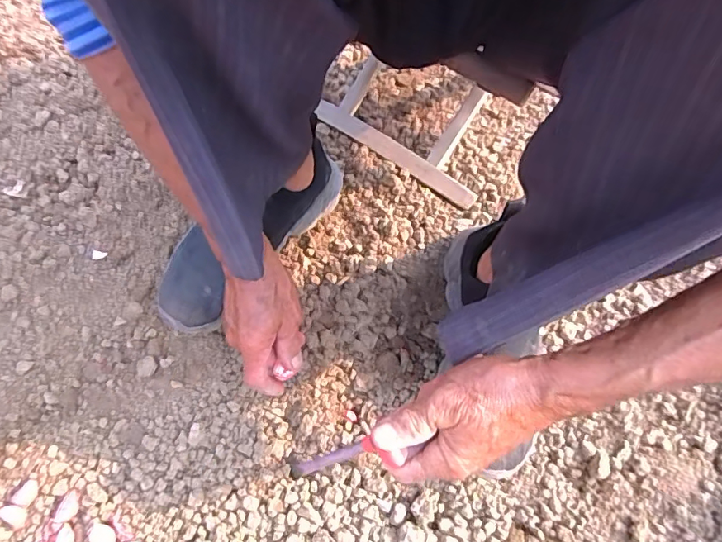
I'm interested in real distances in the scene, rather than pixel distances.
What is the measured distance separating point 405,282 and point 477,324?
0.864 ft

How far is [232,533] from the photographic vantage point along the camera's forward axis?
446mm

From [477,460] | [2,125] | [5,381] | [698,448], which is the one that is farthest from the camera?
[2,125]

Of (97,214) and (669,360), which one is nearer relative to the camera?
(669,360)

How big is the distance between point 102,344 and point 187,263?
0.138 m

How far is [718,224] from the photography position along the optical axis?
19.9 centimetres

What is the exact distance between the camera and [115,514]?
443 millimetres

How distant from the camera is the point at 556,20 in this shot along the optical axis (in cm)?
33.0

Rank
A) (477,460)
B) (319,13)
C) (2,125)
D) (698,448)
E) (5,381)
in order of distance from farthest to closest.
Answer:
1. (2,125)
2. (698,448)
3. (5,381)
4. (477,460)
5. (319,13)

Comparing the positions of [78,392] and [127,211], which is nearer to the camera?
[78,392]

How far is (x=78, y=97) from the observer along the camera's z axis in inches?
25.38

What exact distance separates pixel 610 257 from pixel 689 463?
1.362ft

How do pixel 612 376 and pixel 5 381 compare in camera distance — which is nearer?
pixel 612 376

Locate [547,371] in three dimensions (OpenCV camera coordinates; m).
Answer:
(0.111, 0.062, 0.301)

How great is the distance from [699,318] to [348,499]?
0.348 metres

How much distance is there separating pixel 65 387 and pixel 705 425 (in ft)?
2.269

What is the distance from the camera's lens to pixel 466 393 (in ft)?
1.005

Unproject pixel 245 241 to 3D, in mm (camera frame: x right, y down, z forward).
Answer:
(-85, -20, 345)

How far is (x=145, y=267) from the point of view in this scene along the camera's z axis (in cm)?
55.0

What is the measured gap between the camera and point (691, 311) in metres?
0.276

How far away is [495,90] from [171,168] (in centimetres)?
31.8

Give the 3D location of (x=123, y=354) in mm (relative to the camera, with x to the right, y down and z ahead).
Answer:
(-269, 94, 516)

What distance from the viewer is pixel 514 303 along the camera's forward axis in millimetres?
302
